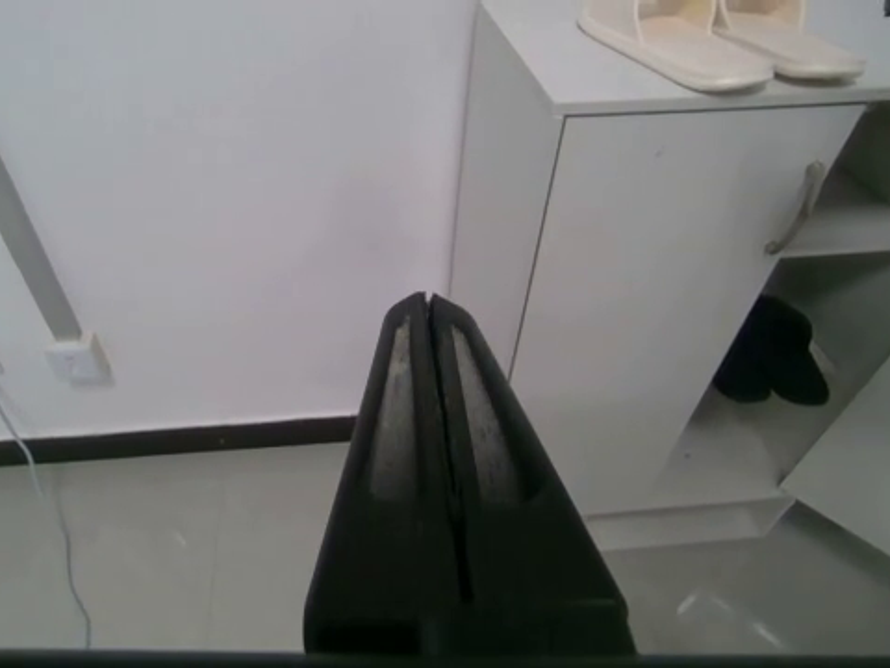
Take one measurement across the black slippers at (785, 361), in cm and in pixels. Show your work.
True span ≈ 13.2 cm
Opposite edges: (764, 399), (808, 321)
Span in the image = √((808 − 764)² + (399 − 321)²) = 90 px
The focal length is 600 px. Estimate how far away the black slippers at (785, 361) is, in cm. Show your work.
Depth = focal length × true span / span in the image = 600 × 13.2 / 90 = 88.0 cm
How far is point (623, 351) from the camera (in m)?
0.686
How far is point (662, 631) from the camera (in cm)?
100.3
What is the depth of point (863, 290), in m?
0.799
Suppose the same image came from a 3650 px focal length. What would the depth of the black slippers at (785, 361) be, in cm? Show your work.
Depth = focal length × true span / span in the image = 3650 × 13.2 / 90 = 535.3 cm
